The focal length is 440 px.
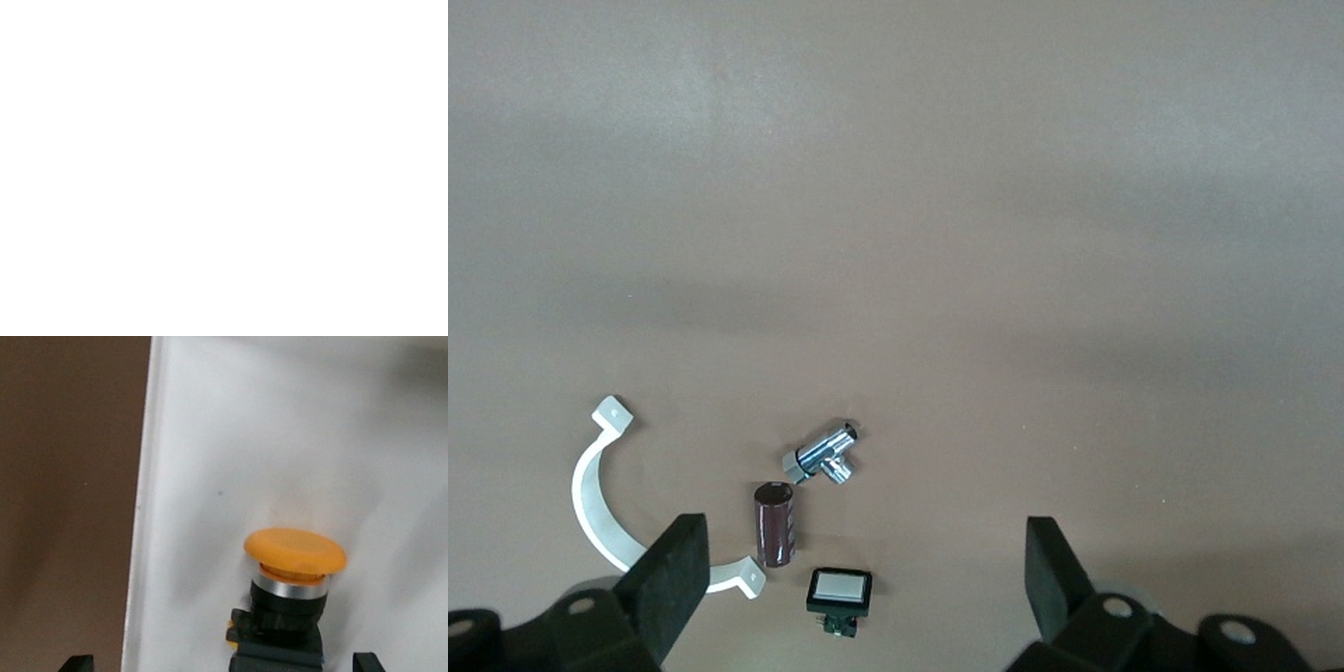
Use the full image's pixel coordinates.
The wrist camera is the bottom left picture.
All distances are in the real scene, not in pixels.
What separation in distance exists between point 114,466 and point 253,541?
25.5cm

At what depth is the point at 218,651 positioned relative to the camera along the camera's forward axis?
0.203 m

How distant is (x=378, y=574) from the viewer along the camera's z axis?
192mm

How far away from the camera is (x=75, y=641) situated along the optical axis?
0.446 metres

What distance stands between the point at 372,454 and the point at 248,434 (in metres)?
0.054

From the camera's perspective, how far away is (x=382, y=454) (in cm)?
18.2

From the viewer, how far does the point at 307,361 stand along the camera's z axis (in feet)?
0.580

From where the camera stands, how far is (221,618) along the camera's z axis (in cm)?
20.0

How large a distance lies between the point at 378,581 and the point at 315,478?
55 millimetres

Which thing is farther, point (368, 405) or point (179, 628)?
point (179, 628)

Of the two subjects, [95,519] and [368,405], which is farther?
[95,519]

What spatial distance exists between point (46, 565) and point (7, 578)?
0.043m

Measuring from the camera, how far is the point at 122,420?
40.2cm

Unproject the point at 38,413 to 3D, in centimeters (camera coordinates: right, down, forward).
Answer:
(-16.8, -8.2, 40.9)

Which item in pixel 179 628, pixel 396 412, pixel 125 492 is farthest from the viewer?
pixel 125 492

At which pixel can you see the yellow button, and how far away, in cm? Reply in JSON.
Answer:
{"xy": [281, 625], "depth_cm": 17.9}

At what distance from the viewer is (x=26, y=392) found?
40.7cm

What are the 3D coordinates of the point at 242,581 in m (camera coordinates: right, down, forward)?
(0.008, 0.035, 0.196)
